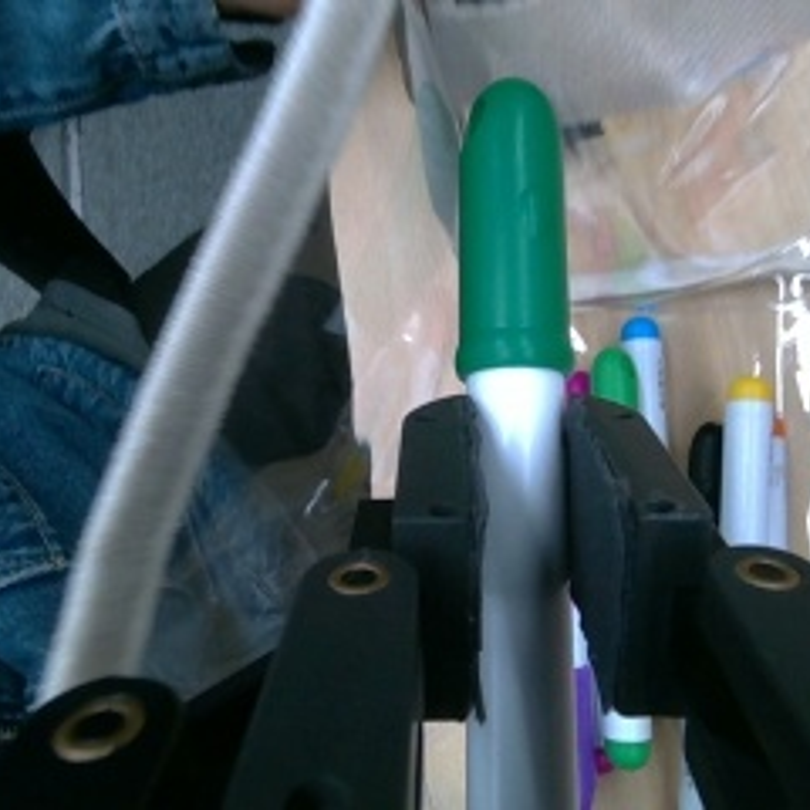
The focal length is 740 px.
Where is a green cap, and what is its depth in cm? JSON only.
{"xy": [514, 237], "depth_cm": 11.1}
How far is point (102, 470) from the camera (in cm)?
30.2
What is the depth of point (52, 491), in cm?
27.2
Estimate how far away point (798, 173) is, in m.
0.279
